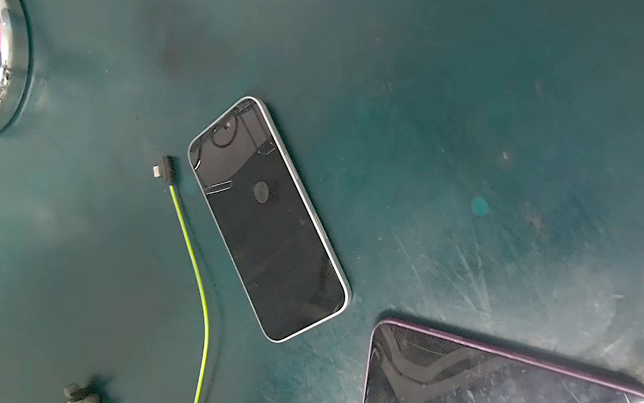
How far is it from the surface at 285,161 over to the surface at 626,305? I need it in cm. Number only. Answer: 20.6
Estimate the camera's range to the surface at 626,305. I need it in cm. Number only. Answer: 18.8
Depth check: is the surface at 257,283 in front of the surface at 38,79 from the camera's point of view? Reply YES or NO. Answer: YES.
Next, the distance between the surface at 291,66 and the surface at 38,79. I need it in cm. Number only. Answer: 27.6
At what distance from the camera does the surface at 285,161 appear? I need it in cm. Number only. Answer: 26.6
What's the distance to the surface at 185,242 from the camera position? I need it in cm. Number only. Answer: 31.2
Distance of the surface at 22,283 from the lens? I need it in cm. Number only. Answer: 40.4
